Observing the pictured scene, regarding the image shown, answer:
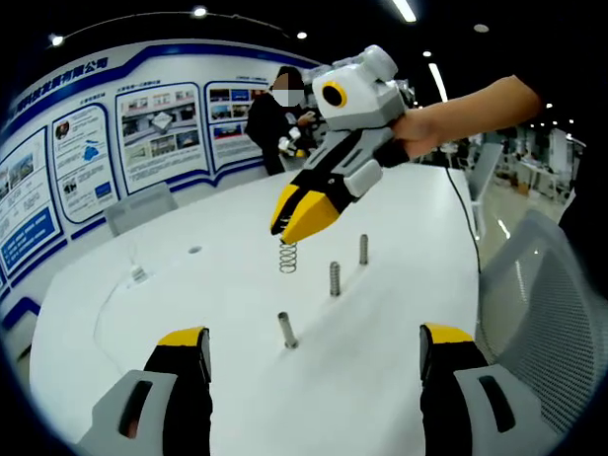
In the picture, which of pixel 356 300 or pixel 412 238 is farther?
pixel 412 238

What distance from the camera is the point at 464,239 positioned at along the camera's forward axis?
395 mm

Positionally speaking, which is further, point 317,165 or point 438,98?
point 438,98

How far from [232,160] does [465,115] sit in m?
2.52

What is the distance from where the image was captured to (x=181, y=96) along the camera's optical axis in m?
1.60

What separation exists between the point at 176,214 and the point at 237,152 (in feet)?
5.78

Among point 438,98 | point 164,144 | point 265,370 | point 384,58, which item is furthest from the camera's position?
point 438,98

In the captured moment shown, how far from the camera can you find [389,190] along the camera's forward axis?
0.82 meters

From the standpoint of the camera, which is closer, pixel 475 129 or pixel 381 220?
pixel 475 129

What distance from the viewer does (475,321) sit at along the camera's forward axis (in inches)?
7.88

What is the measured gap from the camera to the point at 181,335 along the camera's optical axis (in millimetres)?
84

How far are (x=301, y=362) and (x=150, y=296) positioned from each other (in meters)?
0.34

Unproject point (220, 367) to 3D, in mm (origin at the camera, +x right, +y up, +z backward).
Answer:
(-105, -172, -202)

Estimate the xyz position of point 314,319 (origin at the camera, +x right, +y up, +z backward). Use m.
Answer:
(0.014, -0.127, -0.272)

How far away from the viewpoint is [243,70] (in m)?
2.04

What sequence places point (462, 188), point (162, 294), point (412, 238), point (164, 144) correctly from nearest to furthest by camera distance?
point (162, 294) → point (412, 238) → point (462, 188) → point (164, 144)

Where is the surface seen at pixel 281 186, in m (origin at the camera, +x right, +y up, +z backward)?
(-0.114, 0.214, -1.048)

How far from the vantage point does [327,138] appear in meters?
0.21

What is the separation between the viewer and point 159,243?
1.851 ft

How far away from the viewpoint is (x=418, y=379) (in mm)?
158

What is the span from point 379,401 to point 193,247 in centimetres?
54.0

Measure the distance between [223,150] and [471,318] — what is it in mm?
2557

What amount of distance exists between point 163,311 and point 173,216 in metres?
0.67
